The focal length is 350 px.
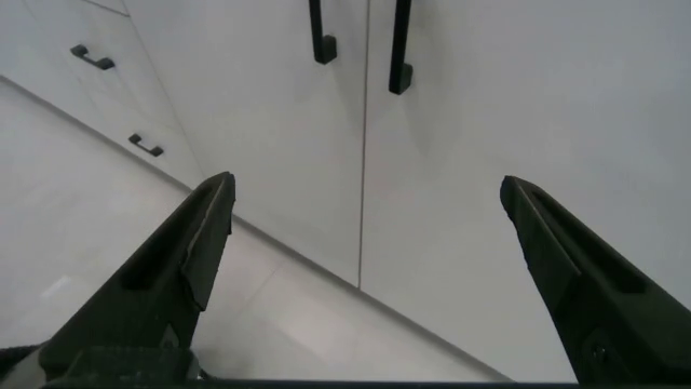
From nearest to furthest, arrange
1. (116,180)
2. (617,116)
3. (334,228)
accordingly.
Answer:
1. (617,116)
2. (334,228)
3. (116,180)

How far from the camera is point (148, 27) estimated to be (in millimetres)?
507

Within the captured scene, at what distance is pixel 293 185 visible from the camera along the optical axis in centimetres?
55.3

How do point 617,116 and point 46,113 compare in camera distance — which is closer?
point 617,116

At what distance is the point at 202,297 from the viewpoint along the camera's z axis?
95 mm

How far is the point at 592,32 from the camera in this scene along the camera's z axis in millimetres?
214

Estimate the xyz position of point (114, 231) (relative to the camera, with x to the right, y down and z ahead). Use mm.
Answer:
(-599, 110, 922)

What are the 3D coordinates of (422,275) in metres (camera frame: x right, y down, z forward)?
(0.112, 0.120, 0.500)

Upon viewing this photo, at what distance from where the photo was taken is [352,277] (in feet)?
2.11

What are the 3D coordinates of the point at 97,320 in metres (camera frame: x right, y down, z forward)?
(-0.047, 0.025, 0.068)

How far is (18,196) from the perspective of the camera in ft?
3.29

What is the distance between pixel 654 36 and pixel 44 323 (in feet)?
3.58

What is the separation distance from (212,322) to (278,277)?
6.68 inches

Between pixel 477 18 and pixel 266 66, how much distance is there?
0.810 feet

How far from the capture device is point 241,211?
75.8 cm

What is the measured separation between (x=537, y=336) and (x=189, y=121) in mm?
631

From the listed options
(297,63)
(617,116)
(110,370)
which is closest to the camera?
(110,370)

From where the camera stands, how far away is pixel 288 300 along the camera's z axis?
0.79 meters

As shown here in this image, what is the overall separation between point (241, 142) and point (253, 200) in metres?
0.16

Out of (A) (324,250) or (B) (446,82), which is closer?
(B) (446,82)

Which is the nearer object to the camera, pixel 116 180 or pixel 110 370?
pixel 110 370

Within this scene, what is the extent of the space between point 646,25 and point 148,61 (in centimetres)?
62.5

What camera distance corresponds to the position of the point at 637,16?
0.20 meters
